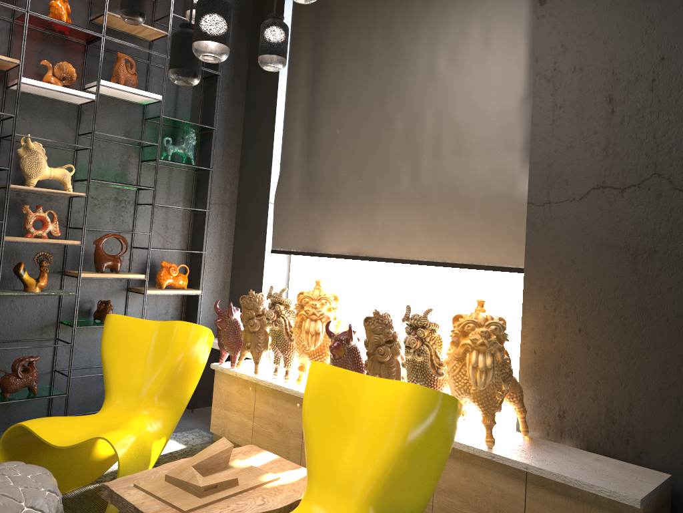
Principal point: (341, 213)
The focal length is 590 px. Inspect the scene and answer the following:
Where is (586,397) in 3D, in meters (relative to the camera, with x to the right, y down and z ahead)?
(1.13, 0.85, 2.72)

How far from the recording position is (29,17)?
12.8 ft

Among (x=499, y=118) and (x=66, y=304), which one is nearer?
(x=499, y=118)

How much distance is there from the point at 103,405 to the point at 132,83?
2.32 m

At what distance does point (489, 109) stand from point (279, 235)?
1967 millimetres

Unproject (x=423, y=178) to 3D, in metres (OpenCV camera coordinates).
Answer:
(0.52, -0.22, 3.74)

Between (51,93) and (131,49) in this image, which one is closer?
(51,93)

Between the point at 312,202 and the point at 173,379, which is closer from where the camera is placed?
the point at 173,379

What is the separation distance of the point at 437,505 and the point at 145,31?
3.78 meters

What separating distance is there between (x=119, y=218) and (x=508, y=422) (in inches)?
123

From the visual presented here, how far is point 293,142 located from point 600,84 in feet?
8.00

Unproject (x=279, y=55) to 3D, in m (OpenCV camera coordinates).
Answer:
(-0.26, -0.67, 2.49)

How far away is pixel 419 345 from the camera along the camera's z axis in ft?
9.40

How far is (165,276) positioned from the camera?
4.58 metres

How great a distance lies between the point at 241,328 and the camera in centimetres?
394

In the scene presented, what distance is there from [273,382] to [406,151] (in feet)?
5.51

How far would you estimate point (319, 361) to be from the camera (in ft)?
11.0

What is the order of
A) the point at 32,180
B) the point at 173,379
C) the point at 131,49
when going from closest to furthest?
the point at 173,379 → the point at 32,180 → the point at 131,49

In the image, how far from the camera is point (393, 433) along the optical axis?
2.11 meters

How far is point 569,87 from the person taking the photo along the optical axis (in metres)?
2.92

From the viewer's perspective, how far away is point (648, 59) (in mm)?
2675

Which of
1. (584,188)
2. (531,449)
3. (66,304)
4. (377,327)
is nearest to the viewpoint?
(531,449)

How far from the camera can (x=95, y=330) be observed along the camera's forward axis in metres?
4.38
